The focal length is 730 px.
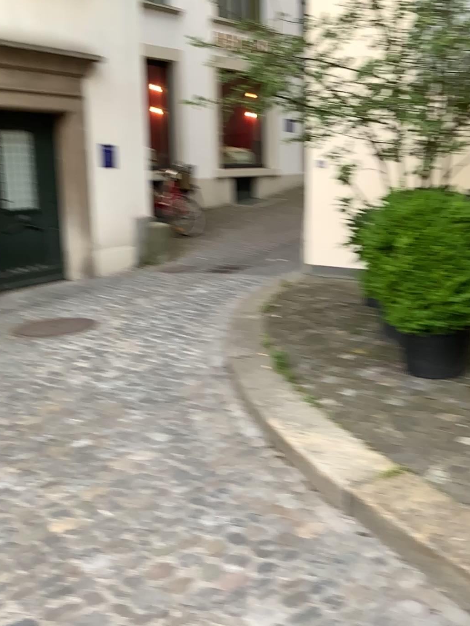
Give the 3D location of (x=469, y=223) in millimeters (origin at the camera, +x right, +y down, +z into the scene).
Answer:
(1311, -504, 4068)

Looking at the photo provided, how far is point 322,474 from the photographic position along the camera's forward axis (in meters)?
3.26

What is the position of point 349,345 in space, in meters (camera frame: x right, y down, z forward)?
(0.77, 0.22, 4.88)

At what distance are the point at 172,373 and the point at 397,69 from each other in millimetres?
2390

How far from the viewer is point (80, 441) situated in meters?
3.77

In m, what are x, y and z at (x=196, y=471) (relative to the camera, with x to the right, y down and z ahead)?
(-0.18, 0.74, 3.42)

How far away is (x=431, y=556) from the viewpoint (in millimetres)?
2585

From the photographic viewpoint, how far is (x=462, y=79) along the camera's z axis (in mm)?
3680

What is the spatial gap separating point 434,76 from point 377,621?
2.58m

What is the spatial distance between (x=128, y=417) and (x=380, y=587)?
77.3 inches

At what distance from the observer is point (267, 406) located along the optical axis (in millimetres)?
4031

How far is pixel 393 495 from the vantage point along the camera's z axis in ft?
9.57

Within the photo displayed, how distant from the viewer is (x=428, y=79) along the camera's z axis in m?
3.64

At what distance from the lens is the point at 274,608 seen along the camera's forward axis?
240 cm

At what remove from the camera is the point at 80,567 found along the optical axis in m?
2.64

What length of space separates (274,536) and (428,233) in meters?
1.93
